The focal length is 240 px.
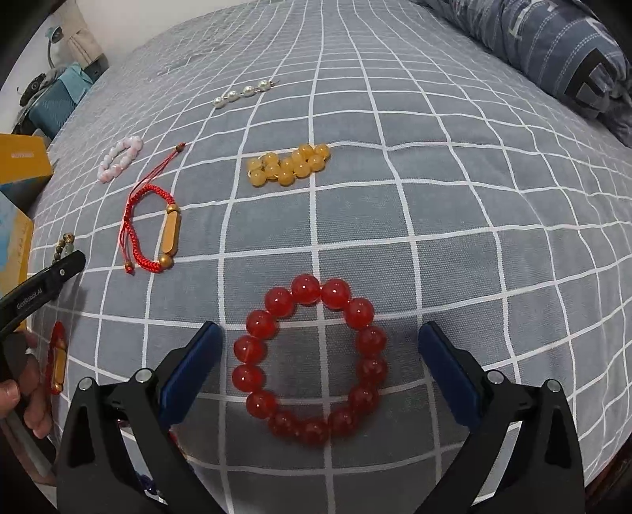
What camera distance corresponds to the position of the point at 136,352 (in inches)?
3.94

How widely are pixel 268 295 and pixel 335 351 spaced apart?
39 millimetres

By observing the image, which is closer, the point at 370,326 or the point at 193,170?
the point at 370,326

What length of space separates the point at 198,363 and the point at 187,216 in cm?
9.3

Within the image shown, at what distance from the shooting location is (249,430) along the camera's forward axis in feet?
0.28

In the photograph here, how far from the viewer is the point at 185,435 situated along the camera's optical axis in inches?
3.22

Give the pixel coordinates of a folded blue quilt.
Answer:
(553, 39)

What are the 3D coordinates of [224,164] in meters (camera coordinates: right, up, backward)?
(-0.067, 0.064, -0.149)

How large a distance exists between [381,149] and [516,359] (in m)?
0.15

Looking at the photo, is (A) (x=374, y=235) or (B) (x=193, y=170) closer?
(A) (x=374, y=235)

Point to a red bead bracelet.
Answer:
(249, 350)

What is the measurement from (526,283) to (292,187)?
0.479 ft

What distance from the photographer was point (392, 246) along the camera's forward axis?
0.380 ft

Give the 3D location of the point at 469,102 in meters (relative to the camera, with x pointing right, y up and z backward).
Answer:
(0.138, 0.146, -0.163)

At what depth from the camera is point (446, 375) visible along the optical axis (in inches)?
2.97

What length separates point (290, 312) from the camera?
0.11m

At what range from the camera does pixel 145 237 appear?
0.13 meters

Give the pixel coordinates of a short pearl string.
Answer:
(245, 93)

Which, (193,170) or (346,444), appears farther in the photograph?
(193,170)

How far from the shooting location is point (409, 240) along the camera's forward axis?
116mm
